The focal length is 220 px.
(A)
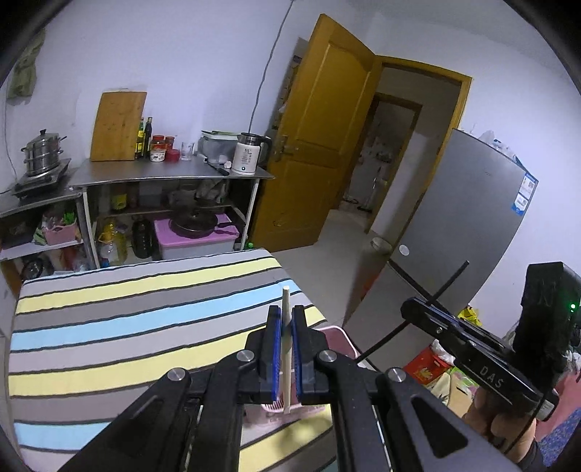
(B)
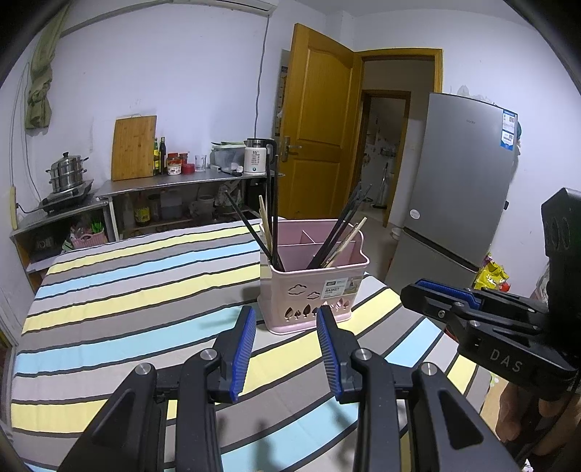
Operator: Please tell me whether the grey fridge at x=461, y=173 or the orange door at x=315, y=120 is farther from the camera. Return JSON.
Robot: {"answer": "orange door"}
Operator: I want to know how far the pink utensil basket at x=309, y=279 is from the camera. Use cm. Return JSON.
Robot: {"answer_cm": 29}
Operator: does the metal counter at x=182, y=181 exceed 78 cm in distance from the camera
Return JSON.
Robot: {"answer": true}
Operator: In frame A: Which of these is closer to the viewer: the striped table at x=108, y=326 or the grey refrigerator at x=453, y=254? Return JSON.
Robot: {"answer": "striped table"}
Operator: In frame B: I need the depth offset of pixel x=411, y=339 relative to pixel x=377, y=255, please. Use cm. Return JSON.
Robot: {"answer_cm": -188}
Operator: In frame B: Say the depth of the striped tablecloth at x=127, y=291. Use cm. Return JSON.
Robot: {"answer_cm": 34}
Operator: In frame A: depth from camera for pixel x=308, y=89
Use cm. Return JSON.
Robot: {"answer_cm": 116}
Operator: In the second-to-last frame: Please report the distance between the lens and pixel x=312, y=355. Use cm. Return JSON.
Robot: {"answer_cm": 8}
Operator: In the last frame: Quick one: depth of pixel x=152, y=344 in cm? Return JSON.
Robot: {"answer_cm": 26}
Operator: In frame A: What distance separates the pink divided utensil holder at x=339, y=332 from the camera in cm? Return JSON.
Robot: {"answer_cm": 33}
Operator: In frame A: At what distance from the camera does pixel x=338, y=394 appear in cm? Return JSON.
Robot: {"answer_cm": 6}
